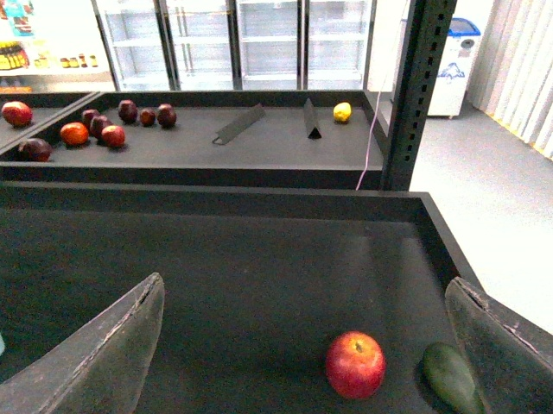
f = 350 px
The dark post at 419,86 has a depth from the camera of 66.9 centimeters.
From pixel 346,338 to the dark post at 419,86 it is 49.8 centimeters.
Seen from the camera, pixel 346,338 lies at a depth of 47.9 centimeters.
The camera is separated from pixel 318,116 by 142.0 centimeters.
Pixel 496,333 sits 7.9 centimeters from the camera.
Pixel 240,379 lies at roughly 49.3 centimeters from the camera.
The camera depth at pixel 260,230 is 78.8 centimeters.
From the lens, pixel 202,147 is about 117.4 centimeters away.
